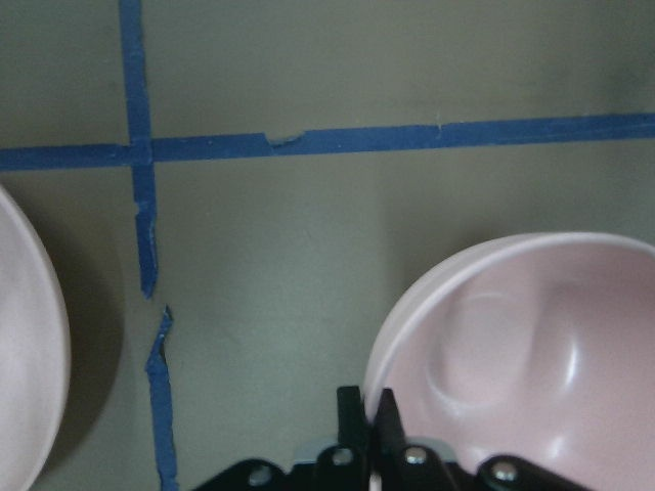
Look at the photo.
sensor-to-surface at (400, 392) distance = 18.2 cm
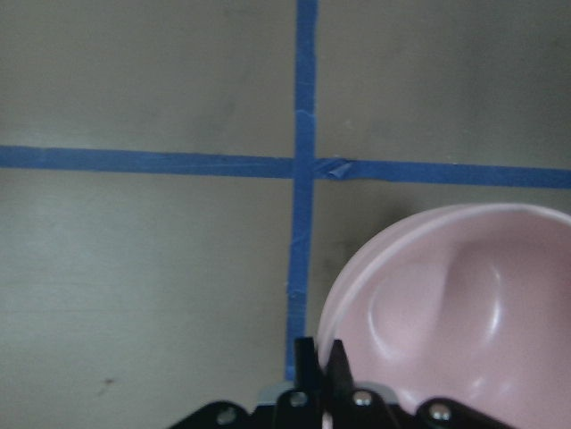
sensor-to-surface at (164, 258) distance = 19.8 cm
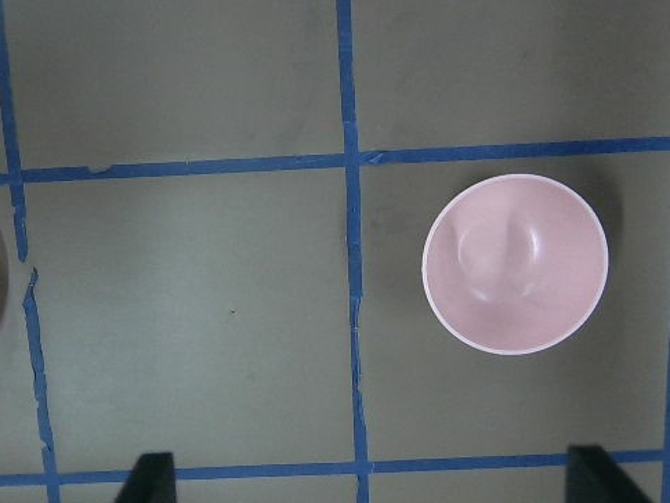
sensor-to-surface at (417, 388) distance = 48.8 cm
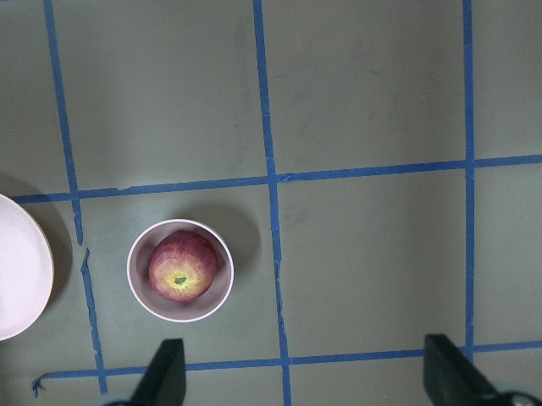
sensor-to-surface at (30, 200) distance = 48.1 cm
